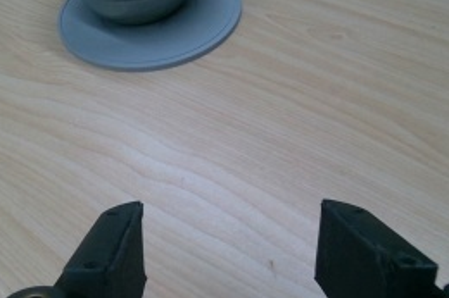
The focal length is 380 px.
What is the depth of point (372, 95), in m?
0.263
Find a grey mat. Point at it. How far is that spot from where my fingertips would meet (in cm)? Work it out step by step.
Where the fingertips would meet: at (229, 224), depth ~ 11.2 cm
Grey mat: at (180, 42), depth ~ 29.9 cm
Ahead = object depth - fingertip depth = 29.9 - 11.2 = 18.7 cm
Right of the fingertips ~ -2.4 cm
Down from the fingertips ~ -13.5 cm
Distance = sqrt(ahead**2 + right**2 + down**2) = sqrt(18.7**2 + (-2.4)**2 + (-13.5)**2) = 23.2 cm
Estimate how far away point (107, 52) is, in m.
0.299
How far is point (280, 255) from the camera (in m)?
0.206
